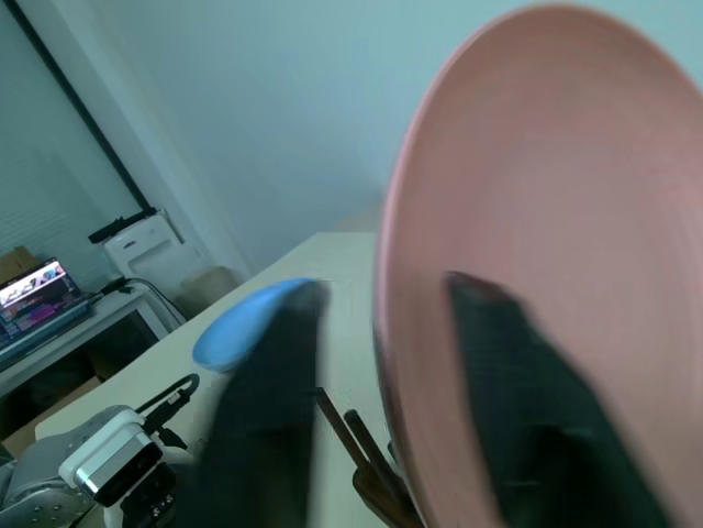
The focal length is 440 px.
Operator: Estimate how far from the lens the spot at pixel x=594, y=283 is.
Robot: 14.9 centimetres.
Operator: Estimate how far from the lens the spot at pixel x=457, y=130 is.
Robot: 11.5 centimetres.
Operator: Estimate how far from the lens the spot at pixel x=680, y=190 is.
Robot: 17.0 centimetres.
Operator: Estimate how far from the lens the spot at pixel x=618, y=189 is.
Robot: 16.1 centimetres.
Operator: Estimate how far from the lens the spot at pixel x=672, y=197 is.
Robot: 16.9 centimetres.
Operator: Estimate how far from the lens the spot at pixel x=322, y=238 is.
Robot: 90.1 centimetres.
